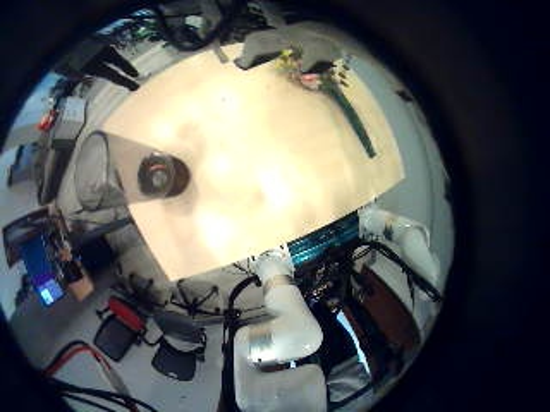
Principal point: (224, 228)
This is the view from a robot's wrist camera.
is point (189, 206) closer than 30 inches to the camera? yes
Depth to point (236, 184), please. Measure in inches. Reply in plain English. Depth: 13.4 inches.
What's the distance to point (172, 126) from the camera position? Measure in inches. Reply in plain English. The depth is 12.2 inches.
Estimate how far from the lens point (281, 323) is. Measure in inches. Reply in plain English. Roughly 7.5 inches from the viewpoint.
